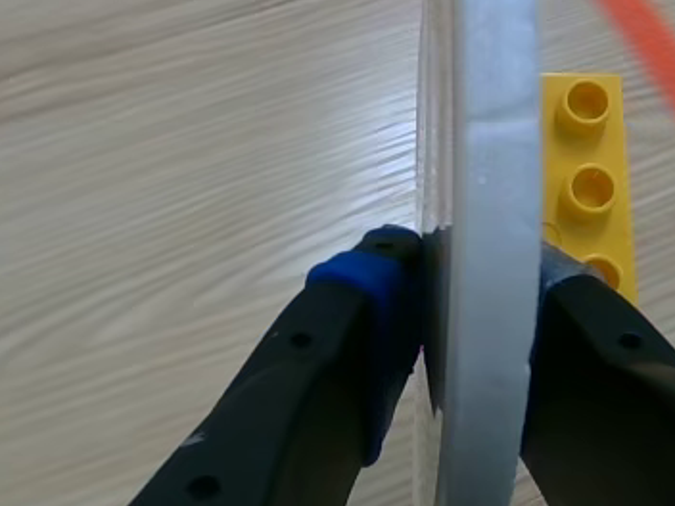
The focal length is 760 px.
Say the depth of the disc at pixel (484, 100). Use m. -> 0.079
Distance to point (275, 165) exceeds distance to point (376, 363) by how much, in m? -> 0.141
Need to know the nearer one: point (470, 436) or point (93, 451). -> point (470, 436)
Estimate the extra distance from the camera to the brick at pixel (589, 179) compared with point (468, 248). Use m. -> 0.068
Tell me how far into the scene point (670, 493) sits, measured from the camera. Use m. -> 0.077
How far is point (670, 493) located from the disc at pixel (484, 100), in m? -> 0.046
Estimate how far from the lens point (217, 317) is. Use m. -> 0.229
